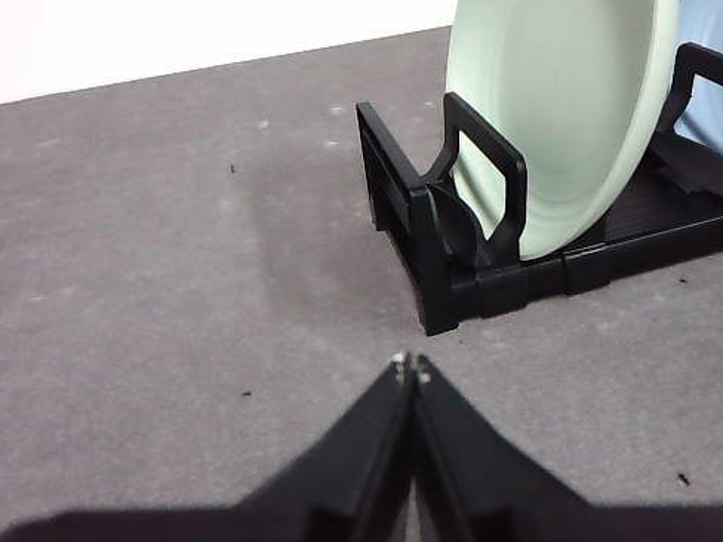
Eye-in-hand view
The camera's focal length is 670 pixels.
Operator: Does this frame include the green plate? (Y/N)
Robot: Y
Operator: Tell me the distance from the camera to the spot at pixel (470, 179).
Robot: 40.8 cm
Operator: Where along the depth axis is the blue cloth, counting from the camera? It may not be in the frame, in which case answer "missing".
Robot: missing
